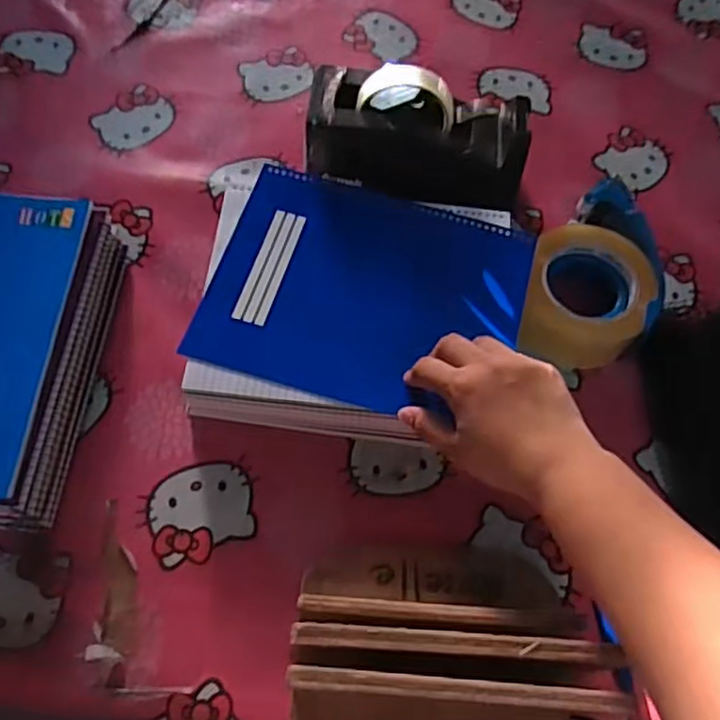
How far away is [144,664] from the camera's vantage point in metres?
0.455

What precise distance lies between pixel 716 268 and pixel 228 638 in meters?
0.532

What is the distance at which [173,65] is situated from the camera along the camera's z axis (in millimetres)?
705

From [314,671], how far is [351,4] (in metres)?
0.697

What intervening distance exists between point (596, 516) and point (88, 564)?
1.152 ft

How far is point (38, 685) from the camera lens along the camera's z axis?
0.450 m

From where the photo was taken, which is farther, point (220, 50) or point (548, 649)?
point (220, 50)

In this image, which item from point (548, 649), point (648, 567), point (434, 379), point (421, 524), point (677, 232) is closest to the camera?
point (648, 567)

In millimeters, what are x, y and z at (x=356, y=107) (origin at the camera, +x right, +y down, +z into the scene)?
(-3, -217, 580)

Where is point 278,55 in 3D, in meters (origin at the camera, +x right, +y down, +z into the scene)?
(-0.088, -0.326, 0.720)

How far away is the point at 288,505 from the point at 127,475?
0.413ft

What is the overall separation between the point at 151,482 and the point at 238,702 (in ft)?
0.557

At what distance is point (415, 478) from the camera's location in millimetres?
531

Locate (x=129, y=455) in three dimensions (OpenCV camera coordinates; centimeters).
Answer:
(-18.0, 7.4, 52.1)

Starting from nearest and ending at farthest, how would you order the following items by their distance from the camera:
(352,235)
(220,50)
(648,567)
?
1. (648,567)
2. (352,235)
3. (220,50)

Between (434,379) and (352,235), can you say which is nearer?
(434,379)

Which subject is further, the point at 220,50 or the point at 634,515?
the point at 220,50

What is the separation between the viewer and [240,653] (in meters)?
0.465

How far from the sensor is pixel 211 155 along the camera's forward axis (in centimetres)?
65.4

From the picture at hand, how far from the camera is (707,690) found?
28.7 cm

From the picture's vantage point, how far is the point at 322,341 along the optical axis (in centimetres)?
52.5

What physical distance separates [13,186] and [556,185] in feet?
1.705

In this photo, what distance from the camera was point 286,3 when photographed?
29.72 inches
